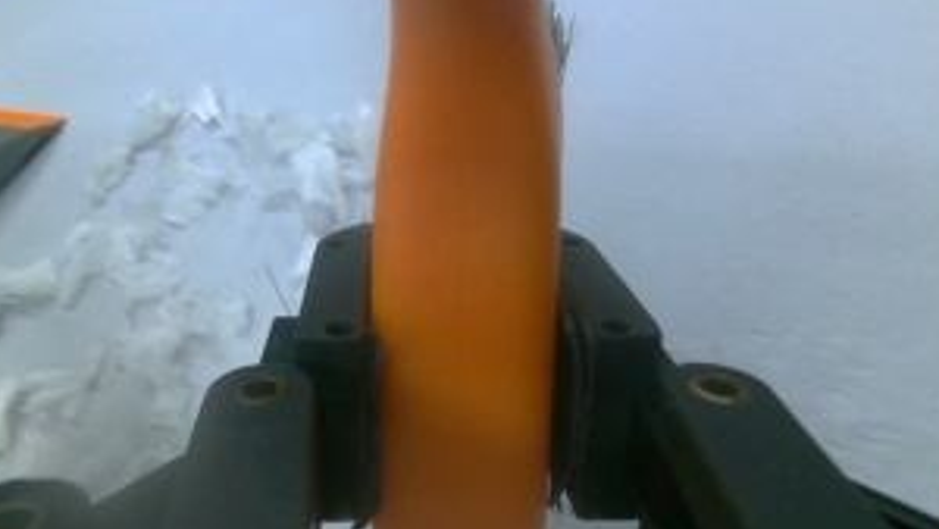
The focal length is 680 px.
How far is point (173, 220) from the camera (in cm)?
30.3
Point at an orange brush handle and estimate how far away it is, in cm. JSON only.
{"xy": [464, 298], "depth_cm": 8.1}
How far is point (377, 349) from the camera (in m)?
0.082
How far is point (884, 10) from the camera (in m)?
0.246
